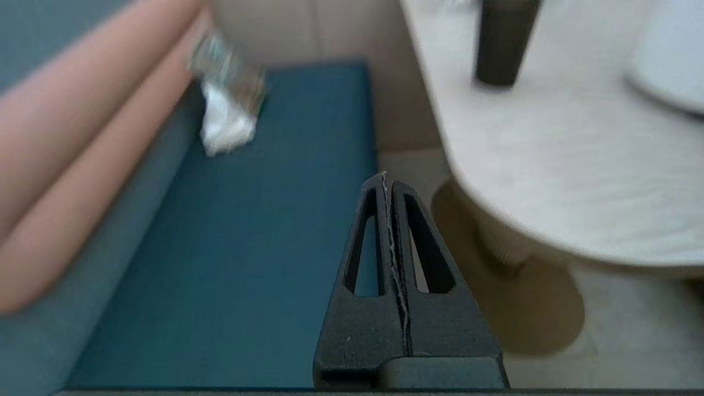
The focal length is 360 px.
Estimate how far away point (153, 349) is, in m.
0.532
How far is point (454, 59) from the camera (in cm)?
57.8
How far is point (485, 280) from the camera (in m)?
1.114
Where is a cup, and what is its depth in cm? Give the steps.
Location: (502, 41)
Edge pixels: (477, 39), (527, 44)
Span in pixels = √((527 − 477)² + (44 − 39)²) = 50 px
True span ≈ 6.4 cm
Depth = focal length × true span ÷ span in pixels = 360 × 6.4 ÷ 50 = 46.1 cm
